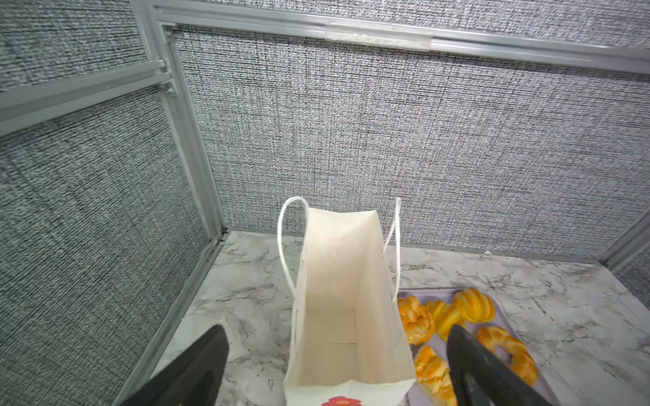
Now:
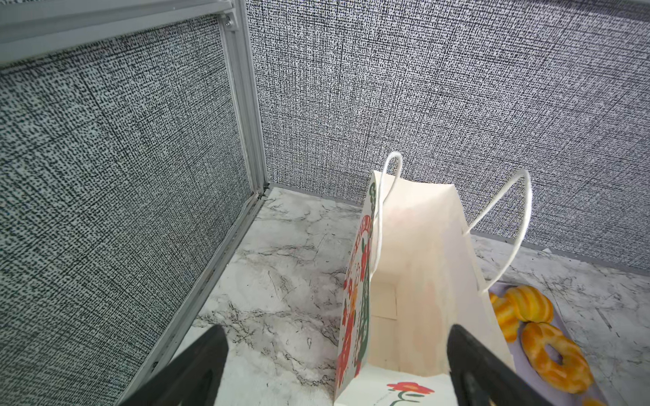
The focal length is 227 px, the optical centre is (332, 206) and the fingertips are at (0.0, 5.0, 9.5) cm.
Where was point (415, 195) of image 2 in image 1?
[346, 224]
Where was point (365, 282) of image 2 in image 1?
[297, 311]
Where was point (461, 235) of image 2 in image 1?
[381, 255]
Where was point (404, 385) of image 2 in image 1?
[336, 402]
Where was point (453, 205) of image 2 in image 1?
[378, 227]
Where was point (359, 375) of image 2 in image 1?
[287, 399]
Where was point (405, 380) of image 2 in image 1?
[331, 395]
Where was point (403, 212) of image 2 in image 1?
[340, 241]
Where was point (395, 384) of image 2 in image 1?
[327, 401]
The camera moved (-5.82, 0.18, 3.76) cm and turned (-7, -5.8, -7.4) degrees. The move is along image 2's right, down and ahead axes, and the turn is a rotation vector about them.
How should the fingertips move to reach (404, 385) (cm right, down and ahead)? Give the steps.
Match in image 1: (336, 402)
Lens distortion: small
Without the rotation = (336, 402) rotated by (7, 5.8, 7.4) degrees = (336, 359)
Shift in x = 336 - 404 = -68 px
Pixels from centre = 336 - 332 = 4 px
Depth = (focal length * move right - pixels from centre * move ahead) / shift = (227 * (-5.82) - 4 * 3.76) / (-68) = (-1321.14 - 15.04) / (-68) = -1336.18 / (-68) = 19.6 cm
Right of the camera ~ 6.3 cm
Down from the camera ~ 14.5 cm
From the fingertips = (right, down, depth) - fingertips = (6.3, 14.5, 19.6) - (0.0, 5.0, 9.5) = (6.3, 9.5, 10.1) cm
Would the fingertips close on that exact spot? no
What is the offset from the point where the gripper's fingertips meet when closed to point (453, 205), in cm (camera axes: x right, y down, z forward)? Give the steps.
Match in image 1: (378, 227)
Lens distortion: small
Without the rotation = (378, 227) rotated by (7, 5.8, 7.4) degrees = (401, 207)
Shift in x = 401 - 453 = -52 px
Pixels from centre = 401 - 332 = 69 px
Depth = (focal length * move right - pixels from centre * move ahead) / shift = (227 * (-5.82) - 69 * 3.76) / (-52) = (-1321.14 - 259.44) / (-52) = -1580.58 / (-52) = 30.4 cm
Right of the camera = (x - centre x) * depth / focal length = (453 - 332) * 30.4 / 227 = 16.2 cm
Down from the camera = (y - centre y) * depth / focal length = (205 - 206) * 30.4 / 227 = -0.1 cm
From the fingertips = (right, down, depth) - fingertips = (16.2, -0.1, 30.4) - (0.0, 5.0, 9.5) = (16.2, -5.1, 20.9) cm
Would the fingertips close on that exact spot? no
